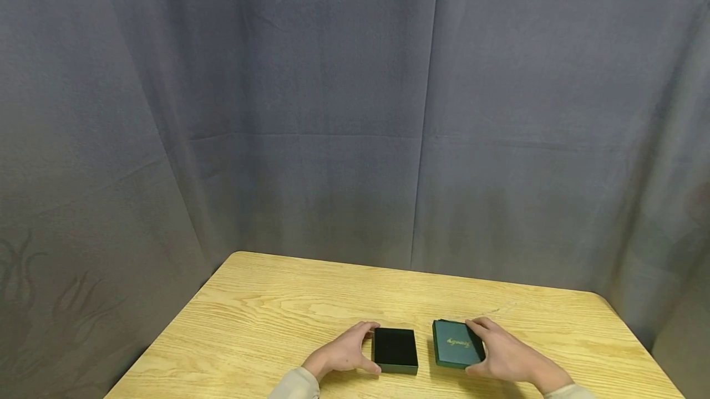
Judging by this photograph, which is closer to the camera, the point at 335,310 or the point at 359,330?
the point at 359,330

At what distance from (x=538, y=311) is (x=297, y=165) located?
0.672 m

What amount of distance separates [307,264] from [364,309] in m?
0.221

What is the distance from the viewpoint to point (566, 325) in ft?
2.006

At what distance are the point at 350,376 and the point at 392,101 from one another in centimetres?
57.8

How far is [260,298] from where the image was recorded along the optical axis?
2.183ft

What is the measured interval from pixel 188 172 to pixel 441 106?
1.814 ft

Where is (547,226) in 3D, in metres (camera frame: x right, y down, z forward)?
(0.440, 0.067, 0.631)

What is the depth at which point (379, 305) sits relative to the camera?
65.4 centimetres

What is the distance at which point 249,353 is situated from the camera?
0.543 metres

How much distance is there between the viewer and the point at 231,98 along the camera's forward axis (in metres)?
0.591

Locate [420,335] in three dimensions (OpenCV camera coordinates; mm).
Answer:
(141, 315, 585)

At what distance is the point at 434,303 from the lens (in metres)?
0.661

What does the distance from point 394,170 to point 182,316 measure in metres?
0.593

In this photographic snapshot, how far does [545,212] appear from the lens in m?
0.618

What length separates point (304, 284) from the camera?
70.8 cm

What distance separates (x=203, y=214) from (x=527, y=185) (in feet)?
2.461

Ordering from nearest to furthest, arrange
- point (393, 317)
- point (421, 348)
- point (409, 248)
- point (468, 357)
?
point (468, 357), point (421, 348), point (393, 317), point (409, 248)

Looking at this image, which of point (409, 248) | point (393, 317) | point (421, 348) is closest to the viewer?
point (421, 348)

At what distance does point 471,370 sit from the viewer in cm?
46.6

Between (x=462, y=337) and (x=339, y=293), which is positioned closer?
(x=462, y=337)

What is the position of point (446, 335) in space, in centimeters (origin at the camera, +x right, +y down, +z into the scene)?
(17.5, 27.9, 52.1)

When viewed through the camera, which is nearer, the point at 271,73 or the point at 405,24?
the point at 405,24
